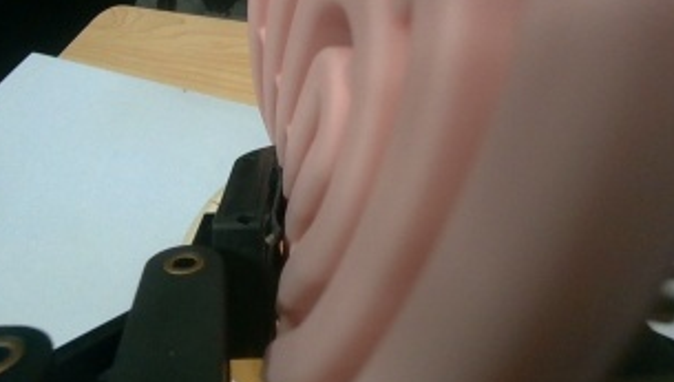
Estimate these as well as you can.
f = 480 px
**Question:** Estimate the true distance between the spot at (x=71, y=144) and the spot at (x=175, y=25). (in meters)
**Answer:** The actual distance between the spot at (x=71, y=144) and the spot at (x=175, y=25) is close to 0.156 meters.

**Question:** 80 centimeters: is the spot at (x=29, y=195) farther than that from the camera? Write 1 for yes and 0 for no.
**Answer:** 0

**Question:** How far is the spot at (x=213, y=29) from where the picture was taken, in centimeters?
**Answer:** The z-distance from the camera to the spot at (x=213, y=29) is 41.0 centimeters.

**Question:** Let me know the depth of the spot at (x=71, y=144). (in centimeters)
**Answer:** The range from the camera to the spot at (x=71, y=144) is 33.9 centimeters.

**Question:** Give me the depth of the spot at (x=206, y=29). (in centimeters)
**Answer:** Looking through the camera, the spot at (x=206, y=29) is about 41.2 centimeters away.

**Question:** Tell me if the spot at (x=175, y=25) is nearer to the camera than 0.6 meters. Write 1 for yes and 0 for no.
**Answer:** 1

